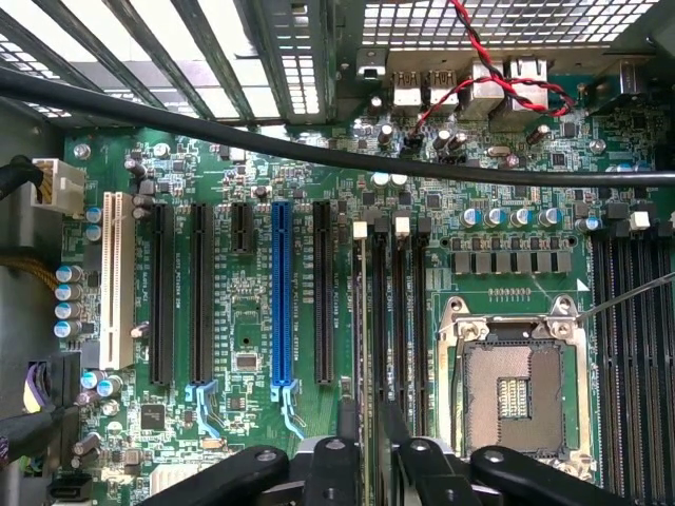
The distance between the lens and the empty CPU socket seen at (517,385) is 209mm.
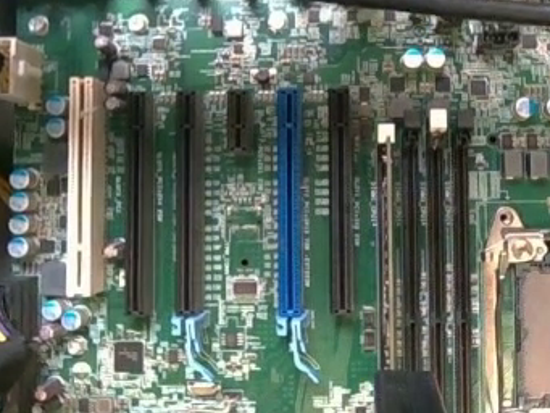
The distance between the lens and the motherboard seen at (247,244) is 266mm.
